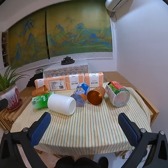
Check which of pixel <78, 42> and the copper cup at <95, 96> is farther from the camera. Pixel <78, 42>
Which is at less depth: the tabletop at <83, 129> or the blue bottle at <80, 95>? The tabletop
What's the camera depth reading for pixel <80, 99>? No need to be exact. 32 cm
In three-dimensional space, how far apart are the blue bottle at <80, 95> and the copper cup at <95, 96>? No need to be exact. 9 cm
